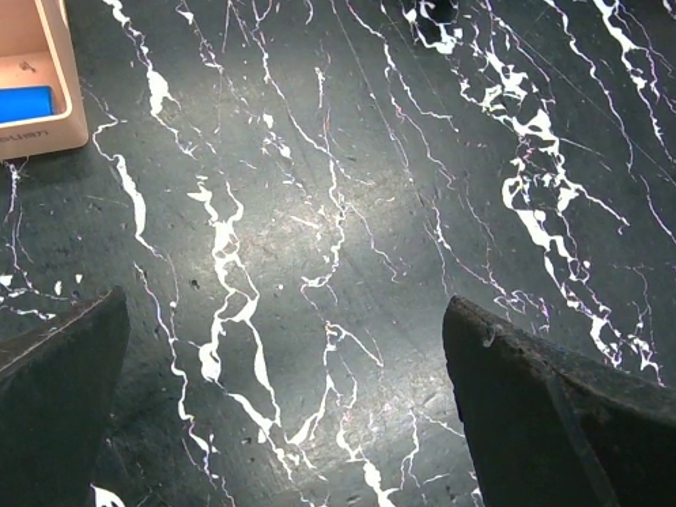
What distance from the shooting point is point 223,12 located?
1.065 ft

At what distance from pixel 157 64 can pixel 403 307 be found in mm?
208

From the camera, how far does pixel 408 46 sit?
0.352 metres

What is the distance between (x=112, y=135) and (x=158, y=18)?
81 millimetres

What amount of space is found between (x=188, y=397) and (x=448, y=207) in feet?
0.630

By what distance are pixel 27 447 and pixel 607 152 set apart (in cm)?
38.4

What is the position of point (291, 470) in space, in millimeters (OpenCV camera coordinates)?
(-26, 119, 293)

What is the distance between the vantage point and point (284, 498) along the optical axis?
0.290 m

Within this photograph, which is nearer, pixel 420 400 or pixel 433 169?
pixel 420 400

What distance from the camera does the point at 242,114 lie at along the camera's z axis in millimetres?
317

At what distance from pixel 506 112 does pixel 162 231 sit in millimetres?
235

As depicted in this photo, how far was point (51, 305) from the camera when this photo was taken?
0.903 feet

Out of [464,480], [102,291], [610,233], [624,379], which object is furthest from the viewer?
[610,233]

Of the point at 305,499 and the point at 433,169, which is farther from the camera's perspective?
the point at 433,169

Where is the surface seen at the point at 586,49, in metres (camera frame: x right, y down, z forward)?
(0.174, -0.143, 0.384)

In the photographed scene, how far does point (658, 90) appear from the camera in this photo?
39.3cm

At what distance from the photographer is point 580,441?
8.2 cm

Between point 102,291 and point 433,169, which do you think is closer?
point 102,291

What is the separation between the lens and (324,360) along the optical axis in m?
0.307

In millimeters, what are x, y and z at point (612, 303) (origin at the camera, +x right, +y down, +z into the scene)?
(175, 32, 357)

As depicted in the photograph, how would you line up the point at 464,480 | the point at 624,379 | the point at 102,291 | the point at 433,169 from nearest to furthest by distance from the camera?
the point at 624,379 → the point at 102,291 → the point at 464,480 → the point at 433,169

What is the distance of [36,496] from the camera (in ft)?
0.306

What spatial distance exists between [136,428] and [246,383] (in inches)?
2.47
